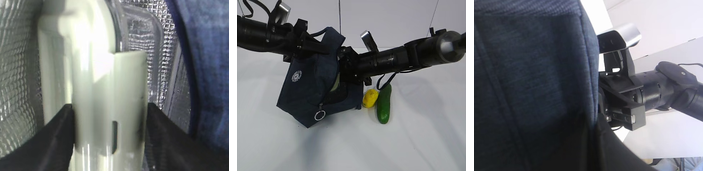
Prompt: Let me know the depth of pixel (119, 170).
Response: 10.5 cm.

Prompt: How far is the pale sage-green clip-on lid near (94, 81) from where the picture was taken?
Response: 9.6 cm.

Prompt: Is pixel (94, 29) nearer to the camera than pixel (66, 84), or the other way round?
Response: Pixel (94, 29).

Prompt: Given pixel (46, 81) and pixel (148, 123), return the one closer to the camera.
Response: Pixel (148, 123).

Prompt: Estimate the distance between the camera and pixel (102, 35).
Response: 9.0 cm.

Prompt: What's the depth of pixel (182, 144) in this frame?
Response: 7.9 cm.

